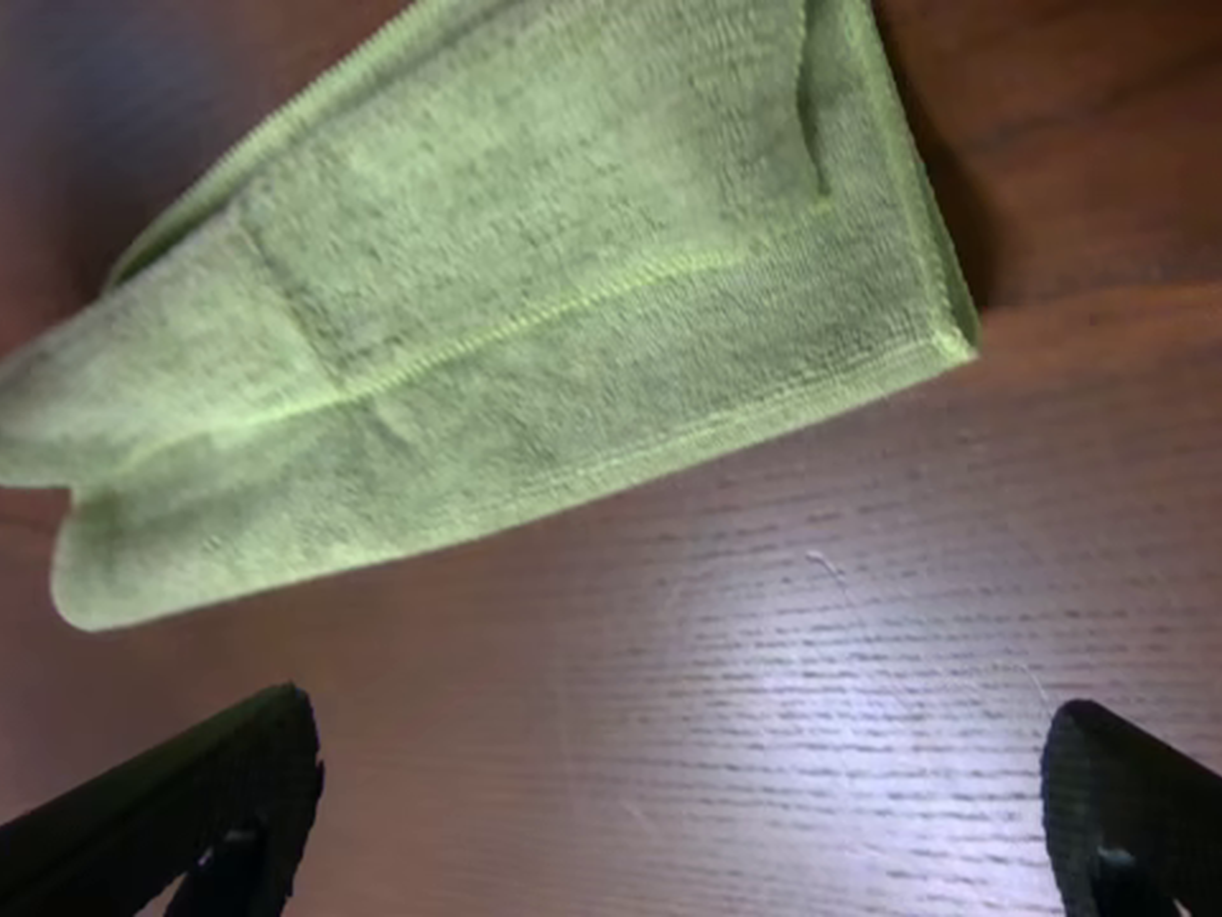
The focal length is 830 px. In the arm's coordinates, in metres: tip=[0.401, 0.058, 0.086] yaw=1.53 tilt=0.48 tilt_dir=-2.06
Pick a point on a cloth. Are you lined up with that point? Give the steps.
Cloth: at (561, 258)
Going straight down, the gripper lands at: (864, 527)
Gap right in the image ≈ -0.068 m
Gap up in the image ≈ 0.056 m
Image right, in the arm's axes = (cos(yaw), sin(yaw)) = (cos(1.53), sin(1.53)) = (0.041, 0.999)
Image up, in the arm's axes = (-sin(yaw), cos(yaw)) = (-0.999, 0.041)
Move = gap right × image right + gap up × image up = -0.068 × (0.041, 0.999) + 0.056 × (-0.999, 0.041) = (-0.059, -0.066) m
New position = tip + move = (0.401, 0.058) + (-0.059, -0.066) = (0.342, -0.008) m
Distance to move = √((-0.059)² + (-0.066)²) = 0.089 m
Lined up (within 0.02 m)? 0.089 ≥ 0.02, so no
